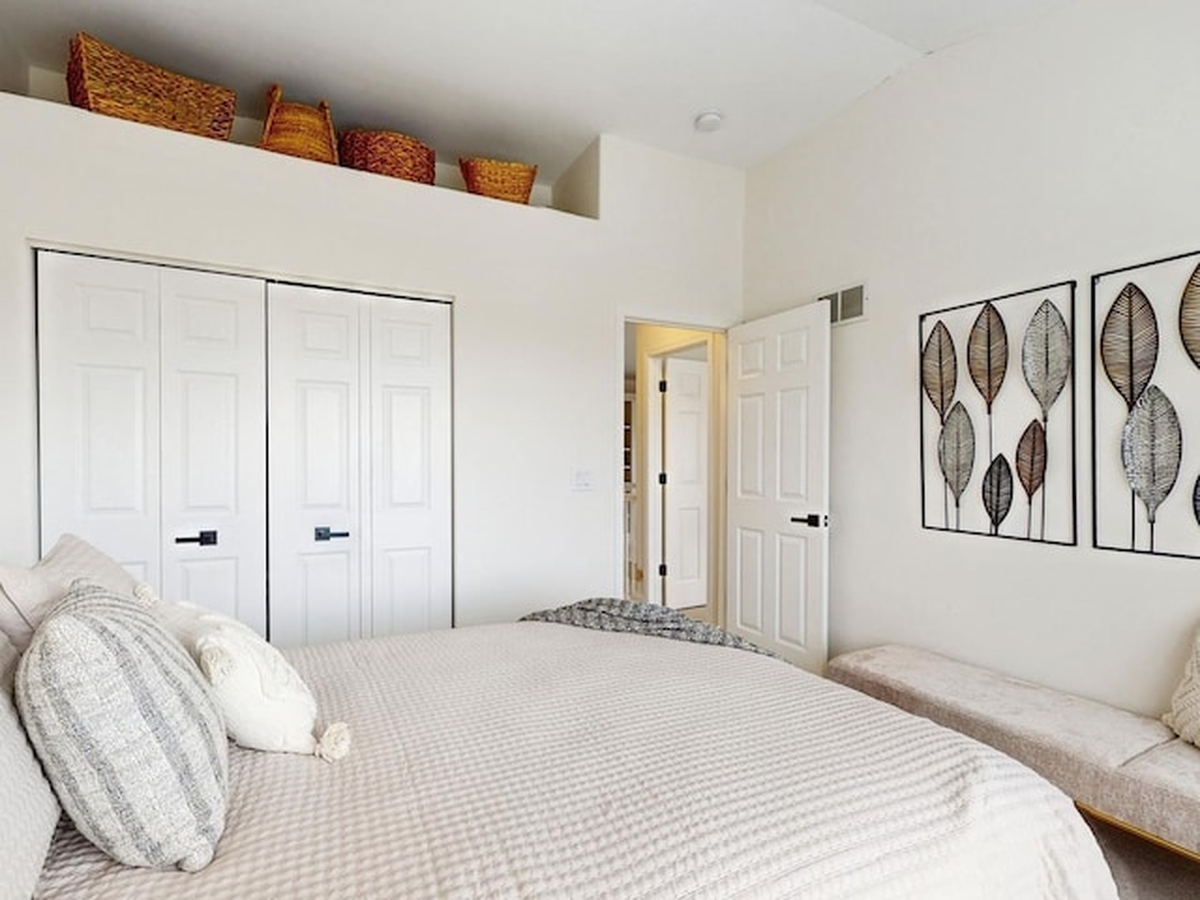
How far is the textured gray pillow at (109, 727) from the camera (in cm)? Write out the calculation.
Endpoints: (65, 591), (204, 867)
Physical size: about 41.6 cm
Apparent size = sqrt((204 - 65)^2 + (867 - 591)^2) = 309 px
Focal length: about 600 px
Distance = focal length * physical size / apparent size = 600 * 41.6 / 309 = 80.8 cm
